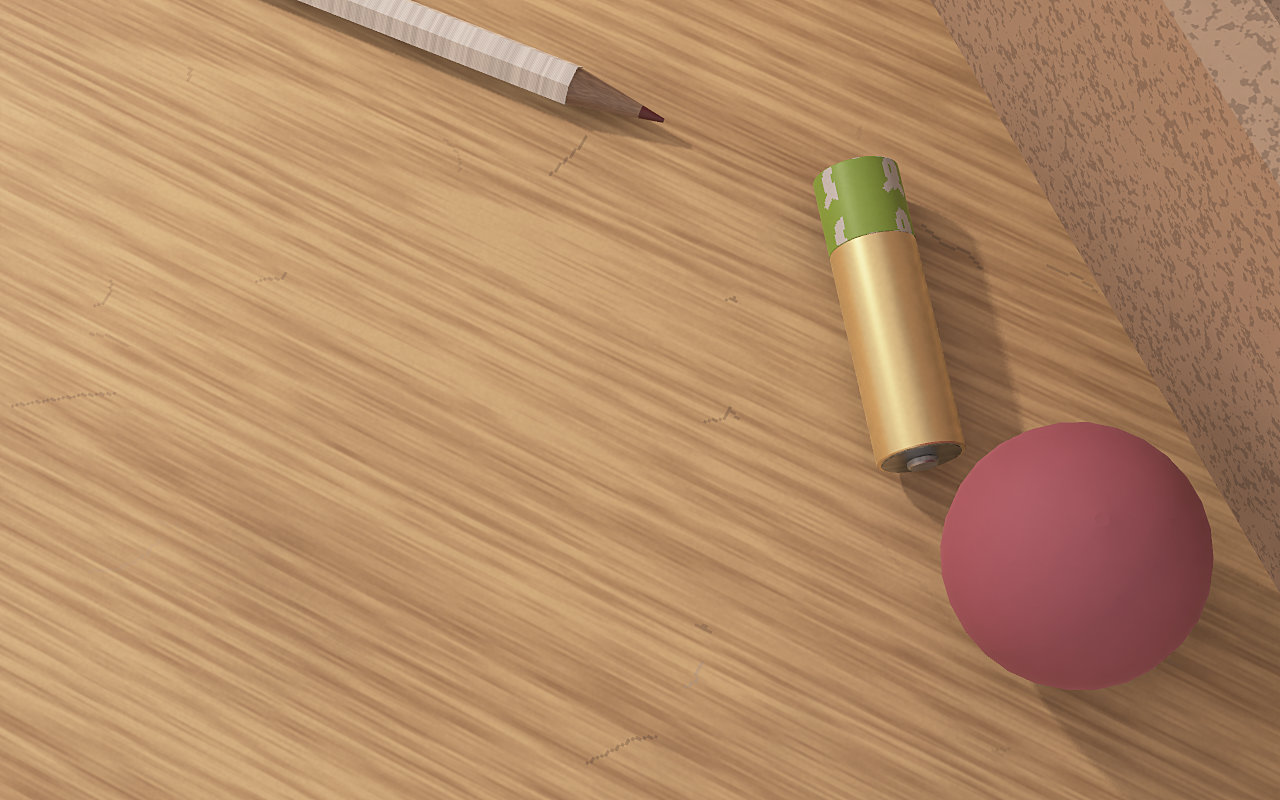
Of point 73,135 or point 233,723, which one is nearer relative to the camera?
point 233,723

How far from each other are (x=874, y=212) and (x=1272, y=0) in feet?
0.277

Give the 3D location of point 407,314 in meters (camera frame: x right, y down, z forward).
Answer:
(-0.038, -0.014, 0.356)

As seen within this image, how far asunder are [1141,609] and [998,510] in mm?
24

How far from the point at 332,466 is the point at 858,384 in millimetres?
85

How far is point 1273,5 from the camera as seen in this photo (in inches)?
14.56

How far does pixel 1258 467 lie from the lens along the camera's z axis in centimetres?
32.6

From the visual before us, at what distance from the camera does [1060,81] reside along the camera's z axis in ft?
1.098

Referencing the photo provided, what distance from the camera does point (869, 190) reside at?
13.65 inches

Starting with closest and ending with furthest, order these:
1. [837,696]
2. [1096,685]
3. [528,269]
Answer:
[1096,685] < [837,696] < [528,269]

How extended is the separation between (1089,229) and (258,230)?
137 millimetres

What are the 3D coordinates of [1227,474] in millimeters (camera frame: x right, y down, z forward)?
(92, 12, 339)

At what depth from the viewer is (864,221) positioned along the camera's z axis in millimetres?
345

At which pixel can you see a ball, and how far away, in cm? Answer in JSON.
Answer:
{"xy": [1071, 567], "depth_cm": 30.2}

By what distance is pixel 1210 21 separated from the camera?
288 millimetres

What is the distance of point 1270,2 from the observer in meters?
0.370

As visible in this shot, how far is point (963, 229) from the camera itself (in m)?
0.360

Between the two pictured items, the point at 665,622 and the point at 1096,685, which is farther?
the point at 665,622
